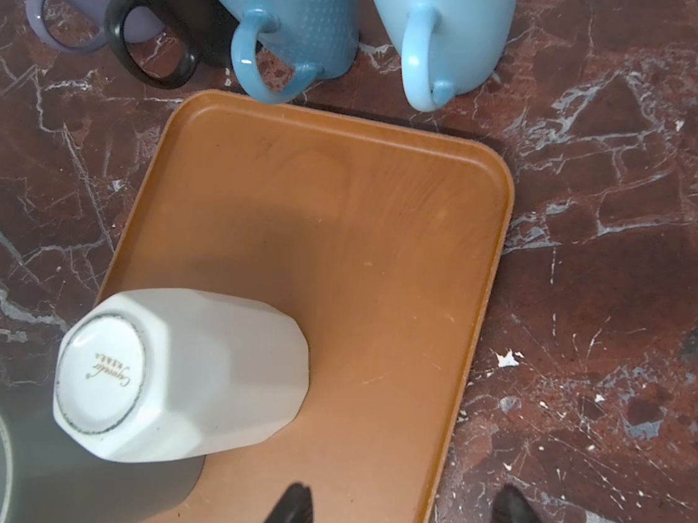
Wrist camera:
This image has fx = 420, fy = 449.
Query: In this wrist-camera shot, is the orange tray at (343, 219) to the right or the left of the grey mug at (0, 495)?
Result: right
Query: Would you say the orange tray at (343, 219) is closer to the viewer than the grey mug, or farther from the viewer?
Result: farther
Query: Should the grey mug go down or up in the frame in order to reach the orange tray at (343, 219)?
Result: up
